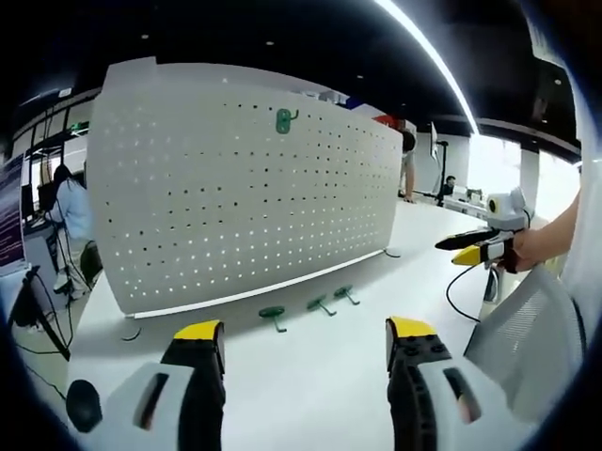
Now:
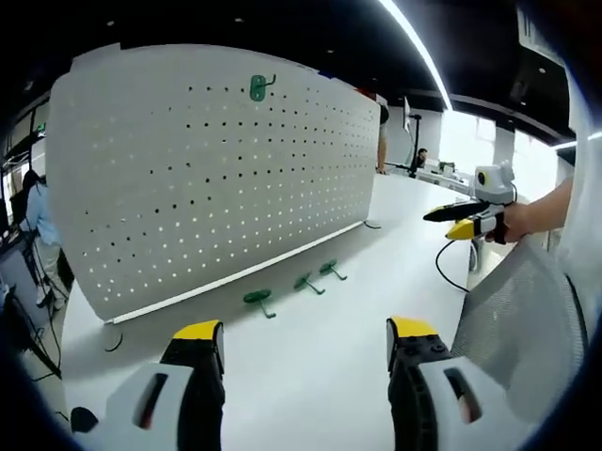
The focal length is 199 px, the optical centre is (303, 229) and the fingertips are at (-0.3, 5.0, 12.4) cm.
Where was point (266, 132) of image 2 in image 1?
[291, 162]
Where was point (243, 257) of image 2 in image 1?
[263, 276]
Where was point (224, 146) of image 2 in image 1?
[252, 173]
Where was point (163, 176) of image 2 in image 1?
[195, 196]
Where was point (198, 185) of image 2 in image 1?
[226, 207]
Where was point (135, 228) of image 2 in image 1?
[167, 238]
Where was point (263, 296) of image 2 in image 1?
[277, 312]
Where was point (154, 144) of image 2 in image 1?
[188, 166]
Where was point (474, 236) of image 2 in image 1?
[481, 262]
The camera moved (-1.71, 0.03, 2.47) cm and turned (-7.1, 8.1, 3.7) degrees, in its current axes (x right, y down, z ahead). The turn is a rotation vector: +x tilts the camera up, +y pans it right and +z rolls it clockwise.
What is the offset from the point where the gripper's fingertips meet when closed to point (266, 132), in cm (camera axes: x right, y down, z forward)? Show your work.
In image 1: (291, 162)
Lens distortion: too large to triangulate
Depth by eye ~ 27.8 cm
Right of the camera ~ -5.7 cm
Down from the camera ~ -15.0 cm
From the fingertips = (right, down, depth) - fingertips = (-5.7, -15.0, 27.8) - (-0.3, 5.0, 12.4) = (-5.4, -20.0, 15.4) cm
Between the fingers? no
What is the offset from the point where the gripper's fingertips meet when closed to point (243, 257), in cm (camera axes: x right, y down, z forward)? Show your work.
In image 1: (263, 276)
Lens distortion: small
With the camera's turn undone = (263, 276) rotated by (7.1, -8.1, -3.7) degrees = (236, 255)
Shift in x = 236 - 243 = -7 px, too small to triangulate
Depth by eye ~ 33.4 cm
Right of the camera ~ -10.5 cm
Down from the camera ~ 5.0 cm
From the fingertips = (right, down, depth) - fingertips = (-10.5, 5.0, 33.4) - (-0.3, 5.0, 12.4) = (-10.2, 0.0, 21.0) cm
Between the fingers? no
